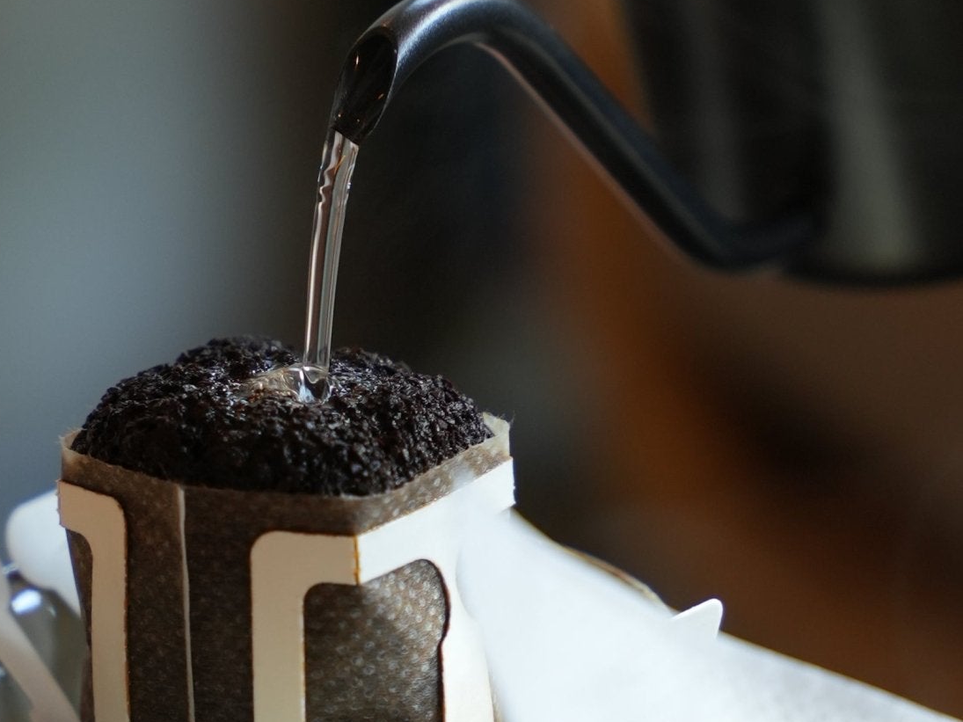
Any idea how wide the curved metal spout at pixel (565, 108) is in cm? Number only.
0.9
